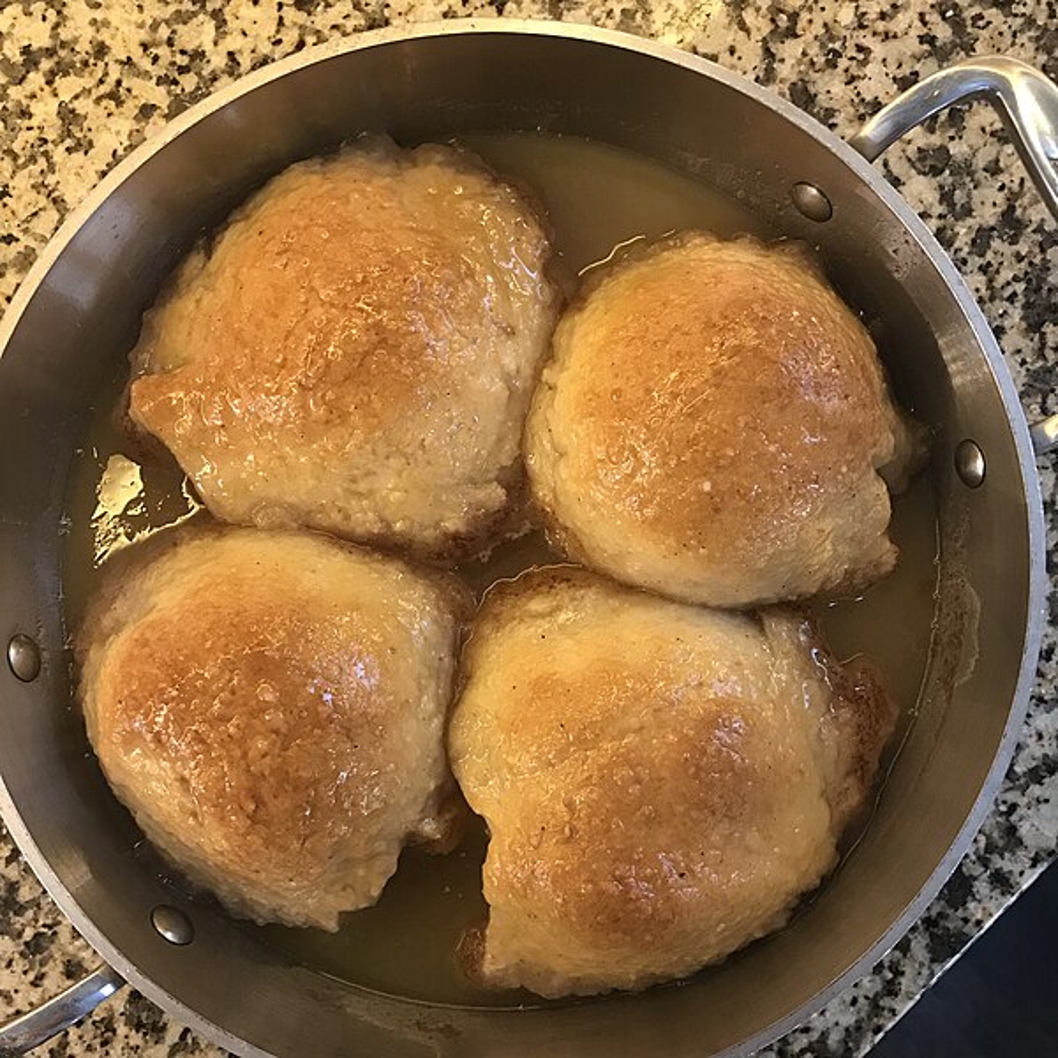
the golden brown pastry seen at <648, 778> physical width = 11.8 cm.
